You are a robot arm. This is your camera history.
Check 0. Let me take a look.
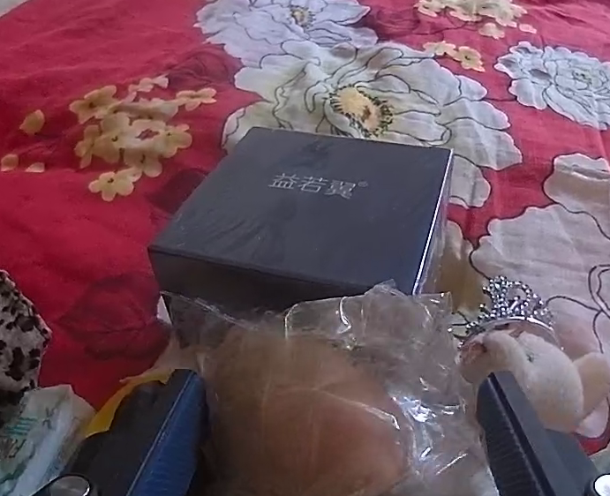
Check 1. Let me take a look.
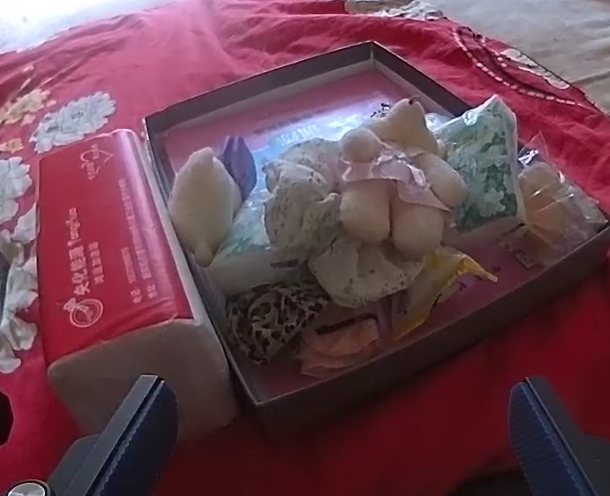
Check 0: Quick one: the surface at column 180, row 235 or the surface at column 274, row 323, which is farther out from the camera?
the surface at column 180, row 235
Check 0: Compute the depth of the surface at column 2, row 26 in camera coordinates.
roughly 35.7 centimetres
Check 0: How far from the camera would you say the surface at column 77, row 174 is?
roughly 26.4 centimetres
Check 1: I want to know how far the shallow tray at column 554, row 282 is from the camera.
roughly 27.3 centimetres
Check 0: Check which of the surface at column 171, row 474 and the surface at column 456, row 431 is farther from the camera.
the surface at column 456, row 431
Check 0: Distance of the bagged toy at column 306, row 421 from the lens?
roughly 10.5 centimetres
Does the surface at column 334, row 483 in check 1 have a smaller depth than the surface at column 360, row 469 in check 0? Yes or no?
no
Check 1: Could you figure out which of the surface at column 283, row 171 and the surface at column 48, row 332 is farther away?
the surface at column 283, row 171
